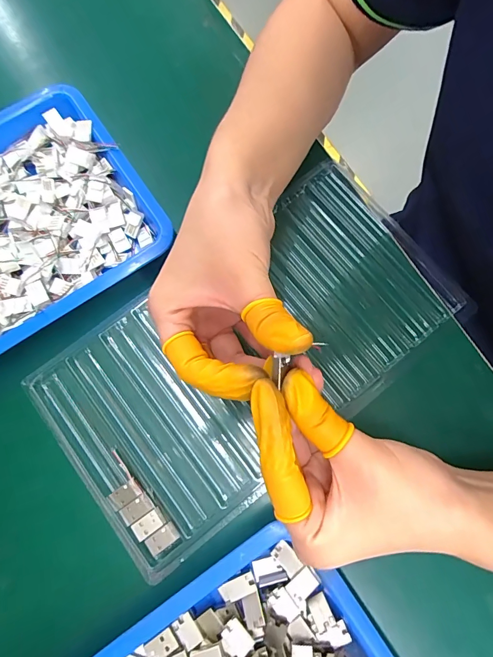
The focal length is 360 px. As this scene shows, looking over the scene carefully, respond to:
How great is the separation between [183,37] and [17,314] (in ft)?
0.91

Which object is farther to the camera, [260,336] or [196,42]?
[196,42]

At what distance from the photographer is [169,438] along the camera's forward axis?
254mm

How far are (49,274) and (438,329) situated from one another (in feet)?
0.94

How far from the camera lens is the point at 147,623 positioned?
0.21 meters

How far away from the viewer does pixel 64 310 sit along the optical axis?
25.0 cm

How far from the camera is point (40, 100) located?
0.28m

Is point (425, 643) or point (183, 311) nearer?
point (183, 311)

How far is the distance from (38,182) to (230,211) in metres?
0.19

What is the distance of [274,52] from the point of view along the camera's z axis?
25.5cm

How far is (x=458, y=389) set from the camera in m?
0.26

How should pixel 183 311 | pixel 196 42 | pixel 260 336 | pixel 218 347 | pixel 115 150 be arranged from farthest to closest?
pixel 196 42 > pixel 115 150 > pixel 218 347 > pixel 183 311 > pixel 260 336

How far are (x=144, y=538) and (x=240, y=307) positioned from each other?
0.547 feet

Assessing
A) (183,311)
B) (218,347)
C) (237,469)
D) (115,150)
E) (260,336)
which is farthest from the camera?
(115,150)

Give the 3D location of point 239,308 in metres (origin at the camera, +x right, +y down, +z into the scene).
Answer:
(-0.004, -0.010, 0.182)

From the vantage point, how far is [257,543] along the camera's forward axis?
0.22m

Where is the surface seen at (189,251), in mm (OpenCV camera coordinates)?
(-29, -40, 190)

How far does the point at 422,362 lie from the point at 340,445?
0.13 metres

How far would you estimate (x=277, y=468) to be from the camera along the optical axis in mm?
161

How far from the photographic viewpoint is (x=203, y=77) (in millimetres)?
313

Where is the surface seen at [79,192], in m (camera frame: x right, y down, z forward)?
(-0.126, -0.103, 0.276)

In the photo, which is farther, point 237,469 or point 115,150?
point 115,150

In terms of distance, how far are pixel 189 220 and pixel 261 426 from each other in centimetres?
11.2
